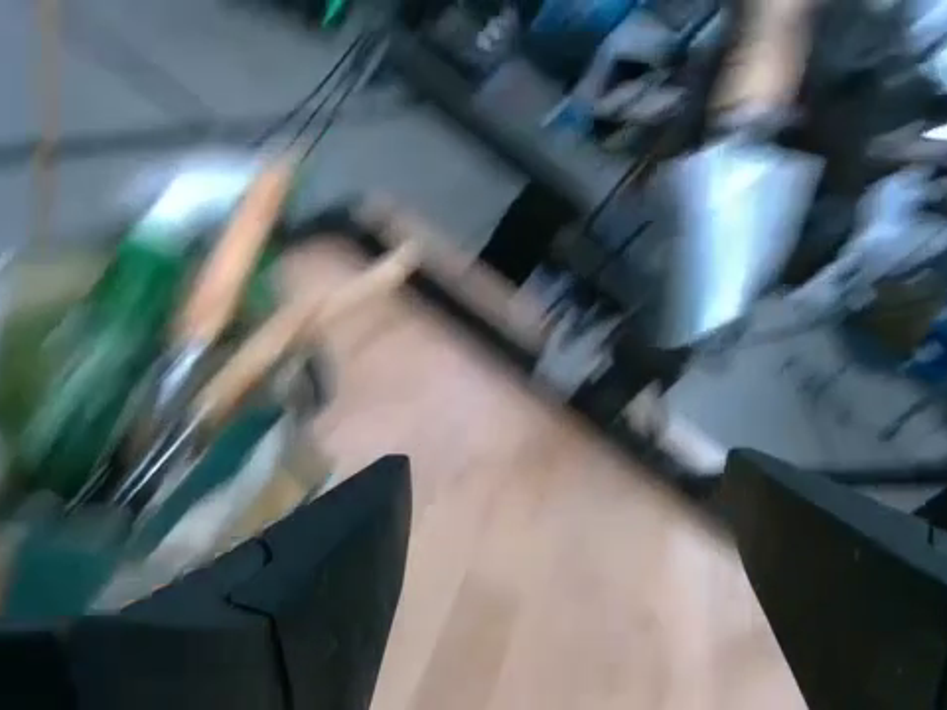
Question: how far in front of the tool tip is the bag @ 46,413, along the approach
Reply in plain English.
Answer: Roughly 131 mm ahead of the tips.

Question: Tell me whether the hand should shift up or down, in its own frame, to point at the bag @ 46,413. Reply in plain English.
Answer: It's down.

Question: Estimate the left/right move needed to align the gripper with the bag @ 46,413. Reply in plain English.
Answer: Roughly 191 mm left.

